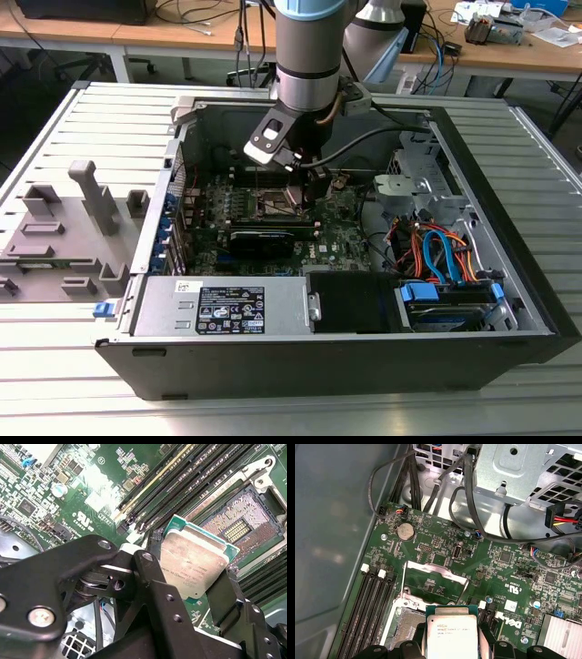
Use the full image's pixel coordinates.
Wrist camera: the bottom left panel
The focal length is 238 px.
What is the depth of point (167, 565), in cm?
14.9
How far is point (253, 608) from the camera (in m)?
0.121
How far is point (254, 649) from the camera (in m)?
0.088
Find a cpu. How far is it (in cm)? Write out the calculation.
Position in the image: (195, 565)
Edge pixels: (161, 546), (217, 576)
Span in the image = √((217 - 161)² + (576 - 546)²) = 64 px
Actual span ≈ 4.0 cm
Depth = focal length · actual span / span in the image = 238 · 4.0 / 64 = 14.9 cm
